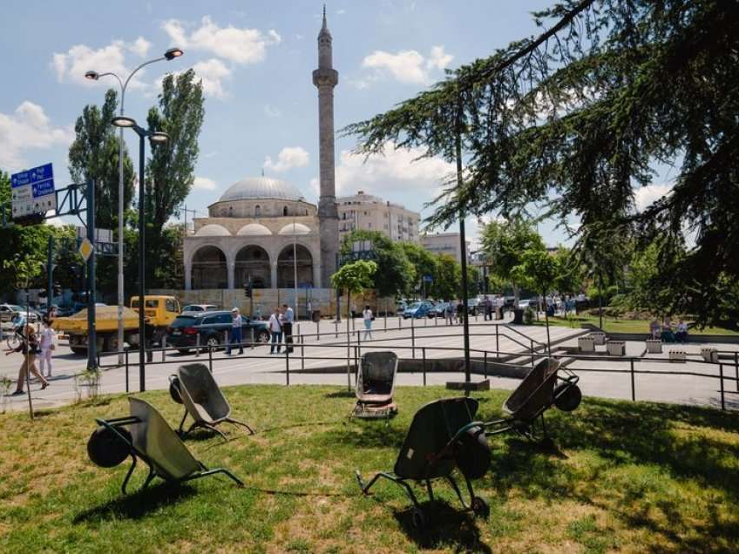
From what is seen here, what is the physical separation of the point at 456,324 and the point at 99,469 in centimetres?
2799

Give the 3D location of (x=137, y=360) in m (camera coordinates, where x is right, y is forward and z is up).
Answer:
(-7.49, 17.48, -2.68)

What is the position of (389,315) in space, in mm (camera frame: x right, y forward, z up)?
(2110, 55906, -3999)

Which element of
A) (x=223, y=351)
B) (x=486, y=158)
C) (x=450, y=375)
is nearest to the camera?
(x=486, y=158)

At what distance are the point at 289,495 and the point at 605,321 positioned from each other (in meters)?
33.3

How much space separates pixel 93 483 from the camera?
5199mm

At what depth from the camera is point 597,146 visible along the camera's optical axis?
24.0 ft

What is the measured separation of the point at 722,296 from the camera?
8375 millimetres

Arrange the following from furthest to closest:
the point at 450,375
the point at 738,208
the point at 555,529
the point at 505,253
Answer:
the point at 505,253 > the point at 450,375 > the point at 738,208 > the point at 555,529

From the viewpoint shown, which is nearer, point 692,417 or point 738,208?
point 738,208

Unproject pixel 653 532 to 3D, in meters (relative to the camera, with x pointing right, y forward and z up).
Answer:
(2.07, 3.95, -1.86)

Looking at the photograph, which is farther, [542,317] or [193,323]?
[542,317]

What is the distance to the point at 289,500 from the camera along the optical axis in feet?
15.1

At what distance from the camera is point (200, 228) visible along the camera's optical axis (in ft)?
208

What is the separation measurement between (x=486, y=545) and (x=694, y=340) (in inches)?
937

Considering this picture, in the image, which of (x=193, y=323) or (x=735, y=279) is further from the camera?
(x=193, y=323)

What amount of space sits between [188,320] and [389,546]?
58.9ft

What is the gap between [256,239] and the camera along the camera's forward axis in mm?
57687

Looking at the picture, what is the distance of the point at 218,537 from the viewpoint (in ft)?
12.9

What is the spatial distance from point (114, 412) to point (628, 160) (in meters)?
8.41

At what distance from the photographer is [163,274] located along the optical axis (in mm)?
54499

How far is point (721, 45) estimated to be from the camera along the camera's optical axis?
6422mm

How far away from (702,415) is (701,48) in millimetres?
5192
